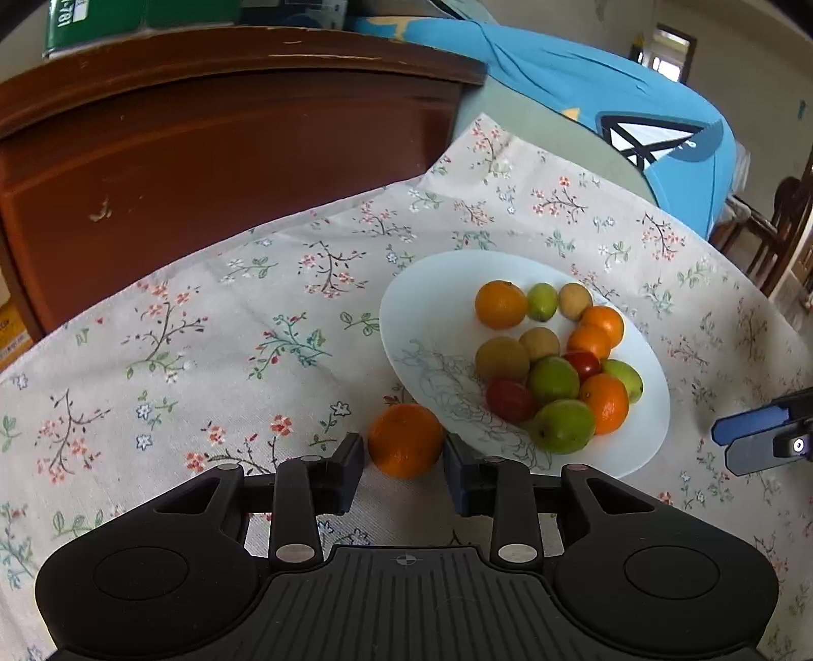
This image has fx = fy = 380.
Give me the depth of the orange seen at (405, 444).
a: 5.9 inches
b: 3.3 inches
a
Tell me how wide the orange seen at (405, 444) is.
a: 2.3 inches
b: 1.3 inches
b
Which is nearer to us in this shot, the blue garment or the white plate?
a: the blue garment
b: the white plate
b
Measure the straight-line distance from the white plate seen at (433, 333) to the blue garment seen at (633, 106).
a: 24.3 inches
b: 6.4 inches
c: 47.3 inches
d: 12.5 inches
d
